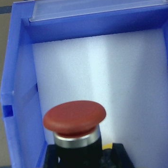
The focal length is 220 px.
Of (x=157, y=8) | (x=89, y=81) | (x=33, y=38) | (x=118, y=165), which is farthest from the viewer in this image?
(x=89, y=81)

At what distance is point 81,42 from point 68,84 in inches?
2.25

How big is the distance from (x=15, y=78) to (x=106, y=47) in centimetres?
13.8

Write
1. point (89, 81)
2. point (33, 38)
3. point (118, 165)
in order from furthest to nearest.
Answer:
point (89, 81), point (33, 38), point (118, 165)

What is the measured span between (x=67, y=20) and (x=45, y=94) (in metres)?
0.104

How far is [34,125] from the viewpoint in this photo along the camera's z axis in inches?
10.09

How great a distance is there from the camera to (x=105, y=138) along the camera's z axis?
31.1 cm

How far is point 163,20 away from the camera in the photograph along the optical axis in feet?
0.918

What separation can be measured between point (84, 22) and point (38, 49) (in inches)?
2.84

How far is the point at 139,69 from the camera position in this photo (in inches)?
11.76

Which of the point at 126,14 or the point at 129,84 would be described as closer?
the point at 126,14

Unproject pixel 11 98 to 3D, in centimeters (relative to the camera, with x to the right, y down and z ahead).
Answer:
(-6.3, 1.2, 18.9)

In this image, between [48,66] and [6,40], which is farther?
[6,40]

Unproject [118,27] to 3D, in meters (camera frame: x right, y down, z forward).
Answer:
(0.042, -0.071, 0.278)

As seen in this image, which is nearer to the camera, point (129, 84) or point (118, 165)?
point (118, 165)

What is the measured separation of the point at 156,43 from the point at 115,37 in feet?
0.178

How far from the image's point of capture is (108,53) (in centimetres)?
29.5

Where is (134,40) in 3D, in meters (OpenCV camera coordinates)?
(0.066, -0.057, 0.294)

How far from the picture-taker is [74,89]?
0.299 m

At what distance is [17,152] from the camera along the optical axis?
0.649ft

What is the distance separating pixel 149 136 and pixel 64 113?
197 millimetres

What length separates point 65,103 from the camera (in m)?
0.169

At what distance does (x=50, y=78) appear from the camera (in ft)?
0.967
